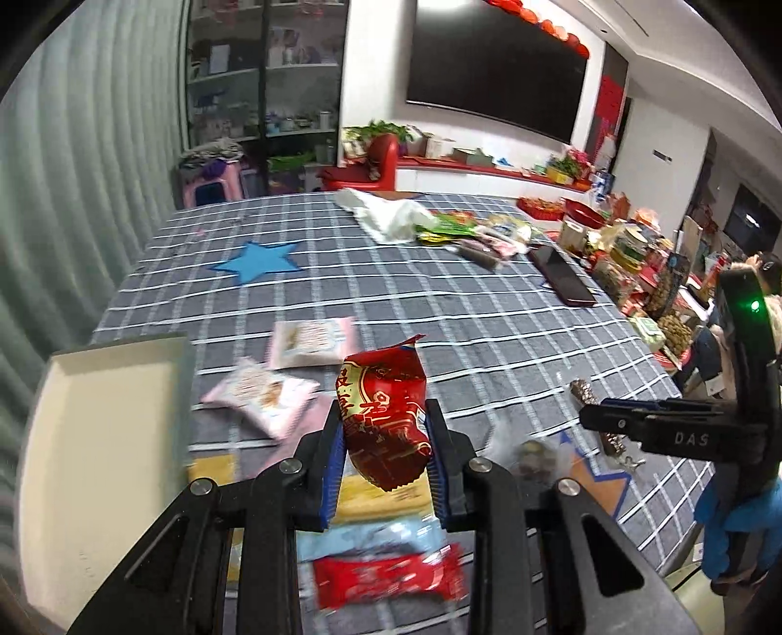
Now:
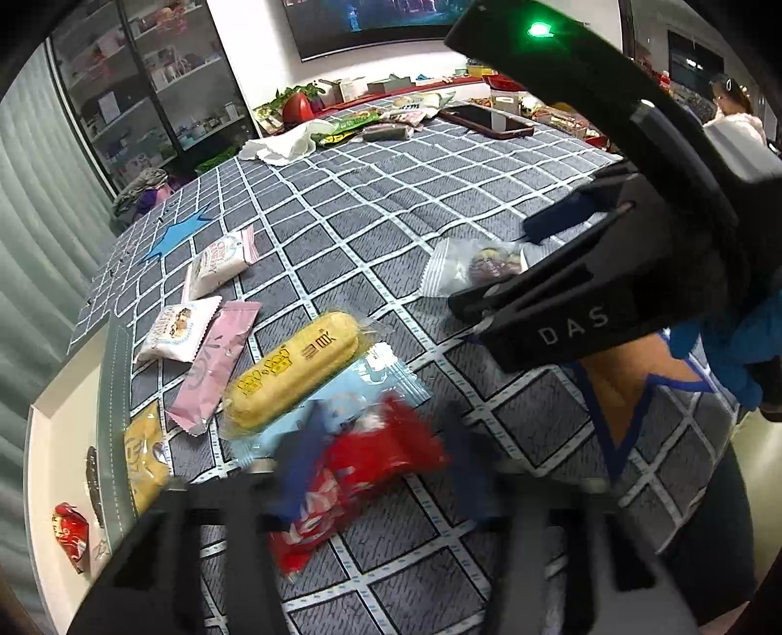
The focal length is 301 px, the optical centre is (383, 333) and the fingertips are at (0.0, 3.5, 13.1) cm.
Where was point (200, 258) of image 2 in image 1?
[296, 326]
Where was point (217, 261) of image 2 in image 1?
[316, 346]
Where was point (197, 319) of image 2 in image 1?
[288, 400]
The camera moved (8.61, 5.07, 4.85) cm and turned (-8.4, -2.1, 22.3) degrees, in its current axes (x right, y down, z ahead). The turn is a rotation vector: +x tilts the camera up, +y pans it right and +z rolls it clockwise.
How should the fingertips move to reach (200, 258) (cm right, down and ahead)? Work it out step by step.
Match in image 1: (296, 326)
Lens distortion: too large to triangulate
Estimated depth ≈ 22.1 cm
Right of the camera ≈ -16.0 cm
Down from the camera ≈ -6.5 cm
From the fingertips = (right, down, depth) - fingertips = (-16.0, -6.5, 22.1) - (0.0, 3.5, 13.1) = (-16.0, -10.0, 9.0) cm
Between the fingers? no
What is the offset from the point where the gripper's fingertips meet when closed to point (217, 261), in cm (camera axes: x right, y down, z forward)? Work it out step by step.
Match in image 1: (316, 346)
Lens distortion: too large to triangulate
Estimated depth ≈ 21.0 cm
Right of the camera ≈ -13.3 cm
Down from the camera ≈ -5.8 cm
From the fingertips = (right, down, depth) - fingertips = (-13.3, -5.8, 21.0) - (0.0, 3.5, 13.1) = (-13.3, -9.3, 7.9) cm
Between the fingers? no
